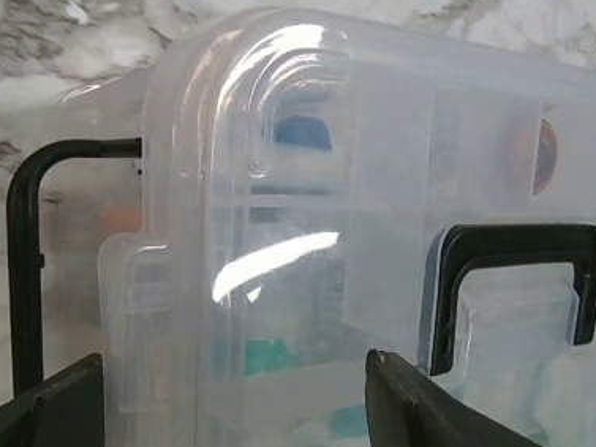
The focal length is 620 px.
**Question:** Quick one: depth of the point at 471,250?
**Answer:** Estimated at 6.5 in.

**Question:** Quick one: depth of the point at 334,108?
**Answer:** Estimated at 5.5 in.

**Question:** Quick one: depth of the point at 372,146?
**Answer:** Estimated at 5.8 in.

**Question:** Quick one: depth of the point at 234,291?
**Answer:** Estimated at 5.2 in.

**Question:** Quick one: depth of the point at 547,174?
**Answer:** Estimated at 7.3 in.

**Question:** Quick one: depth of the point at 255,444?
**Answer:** Estimated at 5.5 in.

